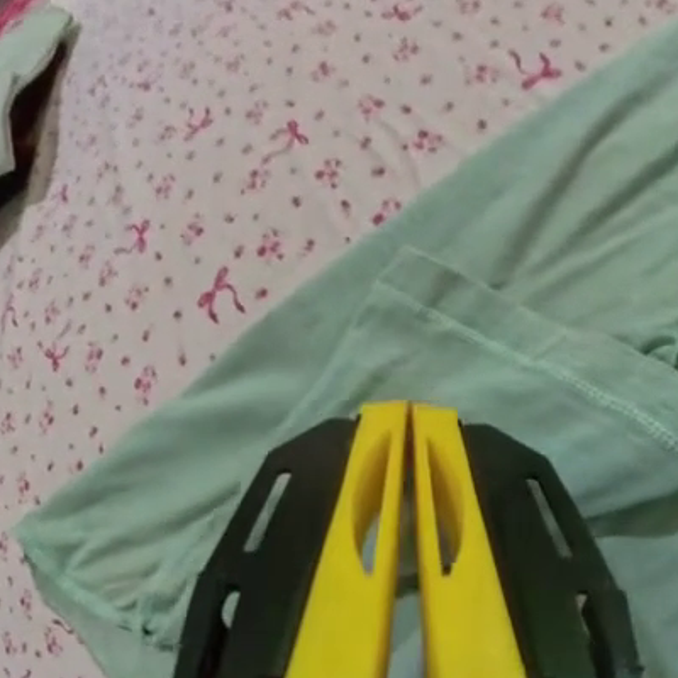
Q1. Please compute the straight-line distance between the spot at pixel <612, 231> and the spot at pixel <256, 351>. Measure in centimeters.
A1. 18.1

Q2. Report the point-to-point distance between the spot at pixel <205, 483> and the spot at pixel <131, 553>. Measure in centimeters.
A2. 6.7

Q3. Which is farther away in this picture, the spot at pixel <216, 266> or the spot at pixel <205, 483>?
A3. spot at pixel <216, 266>

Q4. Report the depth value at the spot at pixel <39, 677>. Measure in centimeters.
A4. 25.3

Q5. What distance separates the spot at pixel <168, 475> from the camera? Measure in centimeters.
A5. 24.4

